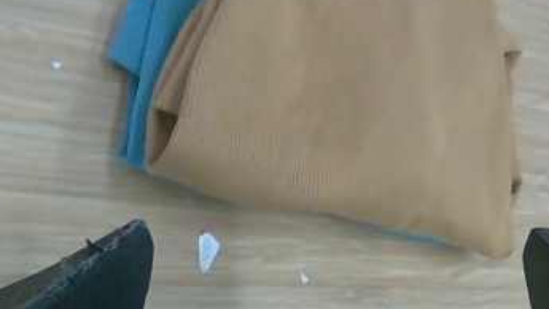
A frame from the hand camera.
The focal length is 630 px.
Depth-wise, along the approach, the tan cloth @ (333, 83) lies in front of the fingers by 112 mm.
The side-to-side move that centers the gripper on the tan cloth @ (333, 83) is 6 mm left.
